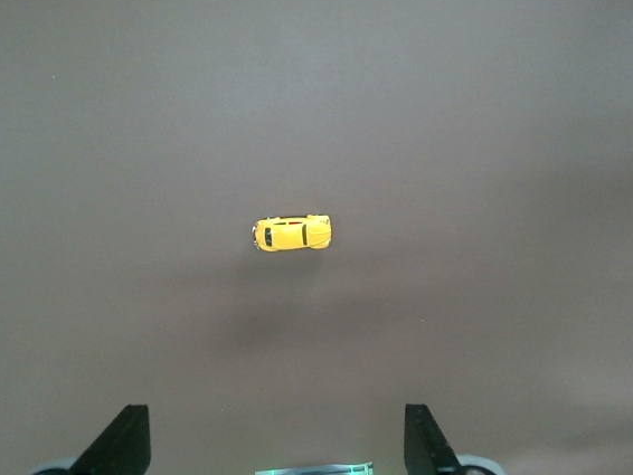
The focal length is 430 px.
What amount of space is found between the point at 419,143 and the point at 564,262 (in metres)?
0.284

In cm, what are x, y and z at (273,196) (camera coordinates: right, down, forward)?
(-6.1, -5.8, 61.2)

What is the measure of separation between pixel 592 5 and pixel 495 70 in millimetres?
145

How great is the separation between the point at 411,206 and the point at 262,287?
0.807 ft

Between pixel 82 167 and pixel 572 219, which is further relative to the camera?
pixel 572 219

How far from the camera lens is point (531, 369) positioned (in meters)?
0.683

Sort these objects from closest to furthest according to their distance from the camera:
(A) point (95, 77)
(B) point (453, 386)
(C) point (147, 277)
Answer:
(A) point (95, 77) < (C) point (147, 277) < (B) point (453, 386)

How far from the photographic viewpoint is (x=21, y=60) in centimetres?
56.2

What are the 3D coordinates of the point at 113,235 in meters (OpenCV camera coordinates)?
(-0.291, -0.003, 0.612)

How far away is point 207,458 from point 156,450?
84 mm

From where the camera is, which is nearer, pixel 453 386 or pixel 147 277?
pixel 147 277

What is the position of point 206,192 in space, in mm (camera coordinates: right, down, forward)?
(-155, -63, 607)

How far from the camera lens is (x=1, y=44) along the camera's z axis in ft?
1.826

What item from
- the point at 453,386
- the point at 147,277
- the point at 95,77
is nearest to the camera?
the point at 95,77

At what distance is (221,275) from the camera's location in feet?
2.071

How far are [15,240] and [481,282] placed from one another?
684 millimetres

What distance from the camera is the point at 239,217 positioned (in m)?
0.616

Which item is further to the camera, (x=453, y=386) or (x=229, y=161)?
(x=453, y=386)

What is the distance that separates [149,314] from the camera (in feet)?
2.092

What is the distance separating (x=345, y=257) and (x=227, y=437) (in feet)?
1.148

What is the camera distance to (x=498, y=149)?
0.613m

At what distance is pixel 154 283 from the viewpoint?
0.629m

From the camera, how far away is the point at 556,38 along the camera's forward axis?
0.587 metres
